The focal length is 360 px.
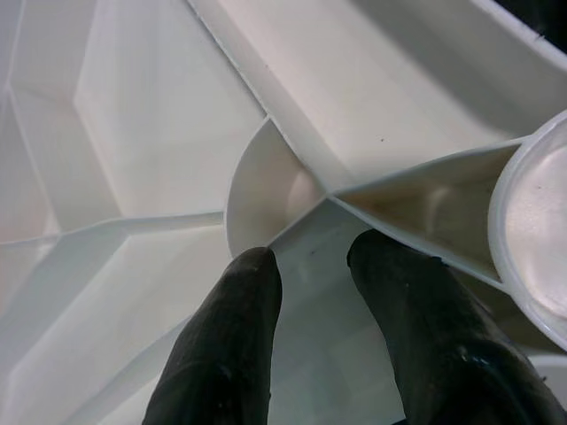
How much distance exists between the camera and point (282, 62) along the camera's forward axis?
14.0cm

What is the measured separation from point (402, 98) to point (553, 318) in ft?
0.249

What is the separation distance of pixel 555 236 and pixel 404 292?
0.115 feet

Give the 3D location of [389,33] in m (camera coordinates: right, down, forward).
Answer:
(0.034, -0.060, 0.119)

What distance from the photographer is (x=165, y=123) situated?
163 mm

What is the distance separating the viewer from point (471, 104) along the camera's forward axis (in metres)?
0.105

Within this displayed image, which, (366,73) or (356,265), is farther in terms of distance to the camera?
(366,73)

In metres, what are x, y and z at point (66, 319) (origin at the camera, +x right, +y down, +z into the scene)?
(-0.106, 0.051, 0.170)

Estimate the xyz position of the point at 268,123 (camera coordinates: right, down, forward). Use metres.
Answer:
(-0.007, -0.032, 0.131)

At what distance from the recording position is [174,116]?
0.160 m

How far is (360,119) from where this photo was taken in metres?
0.123

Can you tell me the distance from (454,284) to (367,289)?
0.023 metres

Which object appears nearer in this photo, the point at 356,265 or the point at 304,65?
the point at 356,265

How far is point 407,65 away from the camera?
0.382ft

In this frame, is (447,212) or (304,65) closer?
(447,212)

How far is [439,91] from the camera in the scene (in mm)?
111

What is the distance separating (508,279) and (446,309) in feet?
0.080

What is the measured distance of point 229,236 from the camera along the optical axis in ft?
0.398

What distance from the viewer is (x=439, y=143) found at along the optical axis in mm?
110

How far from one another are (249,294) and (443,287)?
3.7 centimetres
